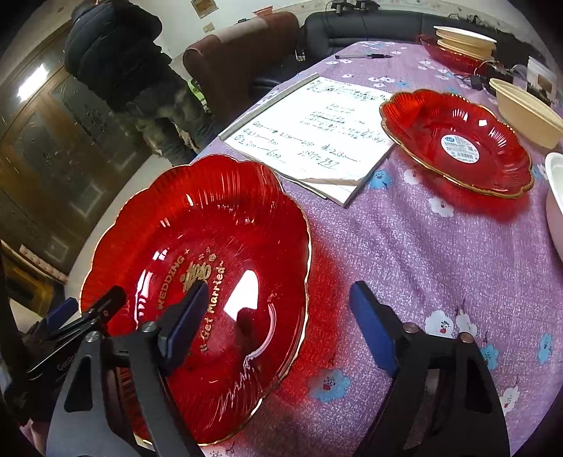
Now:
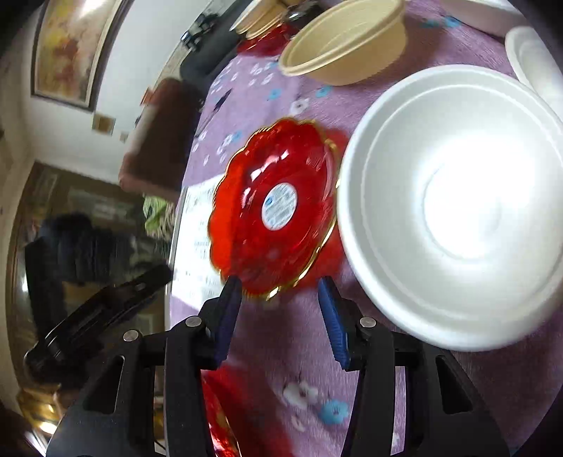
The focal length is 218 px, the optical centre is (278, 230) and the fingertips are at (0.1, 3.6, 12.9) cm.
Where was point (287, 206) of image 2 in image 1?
[470, 154]
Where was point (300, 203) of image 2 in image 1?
[482, 160]
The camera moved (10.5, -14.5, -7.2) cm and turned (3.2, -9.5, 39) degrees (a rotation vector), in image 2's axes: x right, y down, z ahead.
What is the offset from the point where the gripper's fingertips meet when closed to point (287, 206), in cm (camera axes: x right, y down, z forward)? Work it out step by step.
Match in image 1: (470, 154)
Lens distortion: too large to triangulate
Depth: about 17.5 cm
Right of the camera = (x - centre x) * depth / focal length = (287 - 278) * 17.5 / 218 = 0.7 cm
Down from the camera = (y - centre y) * depth / focal length = (206 - 230) * 17.5 / 218 = -1.9 cm
Offset = (right, down, depth) - fingertips = (0.7, -1.9, 17.5) - (0.1, 3.6, 12.9) = (0.6, -5.5, 4.6) cm
Between the fingers? no
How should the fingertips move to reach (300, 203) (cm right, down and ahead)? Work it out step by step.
Match in image 1: (482, 160)
Lens distortion: too large to triangulate
Depth: about 16.5 cm
Right of the camera = (x - centre x) * depth / focal length = (300 - 278) * 16.5 / 218 = 1.7 cm
Down from the camera = (y - centre y) * depth / focal length = (203 - 230) * 16.5 / 218 = -2.0 cm
Offset = (right, down, depth) - fingertips = (1.7, -2.0, 16.5) - (0.1, 3.6, 12.9) = (1.6, -5.6, 3.6) cm
Between the fingers? no
